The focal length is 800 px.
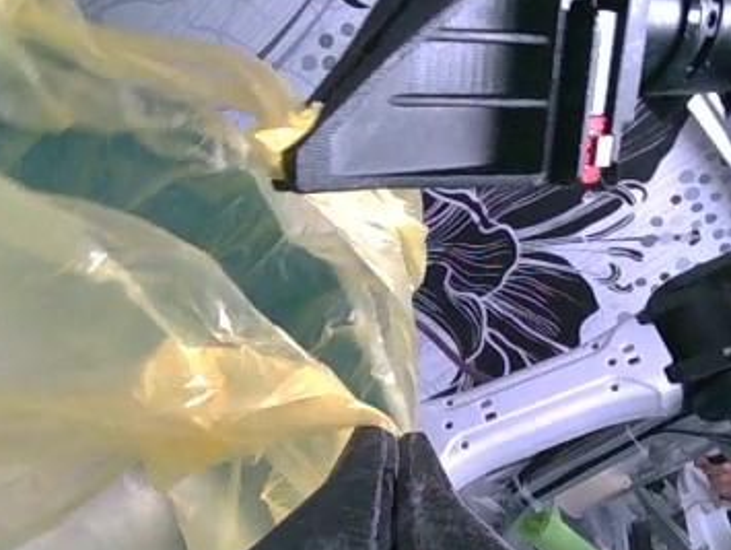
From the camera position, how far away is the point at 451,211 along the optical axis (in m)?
0.85

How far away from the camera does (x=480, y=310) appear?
884 millimetres

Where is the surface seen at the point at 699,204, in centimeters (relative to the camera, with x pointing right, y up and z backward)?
(33.0, 6.9, -78.1)

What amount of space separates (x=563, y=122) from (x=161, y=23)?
676 millimetres

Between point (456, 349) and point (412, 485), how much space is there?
0.81m

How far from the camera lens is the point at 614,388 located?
54.0cm

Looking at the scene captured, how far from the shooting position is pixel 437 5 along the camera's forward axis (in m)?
0.23

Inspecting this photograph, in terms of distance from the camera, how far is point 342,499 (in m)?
0.10

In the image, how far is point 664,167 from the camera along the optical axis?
30.52 inches

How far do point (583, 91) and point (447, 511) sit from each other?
0.591 ft

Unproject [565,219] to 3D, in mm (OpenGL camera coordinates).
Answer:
(206, 56, -821)

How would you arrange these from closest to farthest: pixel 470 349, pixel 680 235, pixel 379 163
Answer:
pixel 379 163, pixel 680 235, pixel 470 349

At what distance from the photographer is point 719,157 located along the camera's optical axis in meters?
0.76

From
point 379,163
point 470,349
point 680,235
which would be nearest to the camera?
point 379,163

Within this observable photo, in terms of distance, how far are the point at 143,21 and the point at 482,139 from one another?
68.0cm

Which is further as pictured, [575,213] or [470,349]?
[470,349]

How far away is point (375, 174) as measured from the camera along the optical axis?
24.7 cm

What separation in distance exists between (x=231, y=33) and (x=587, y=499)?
790mm

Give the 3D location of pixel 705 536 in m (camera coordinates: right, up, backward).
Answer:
(0.622, -0.476, -1.388)

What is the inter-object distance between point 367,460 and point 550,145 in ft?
0.55

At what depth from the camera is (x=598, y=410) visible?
0.54 m
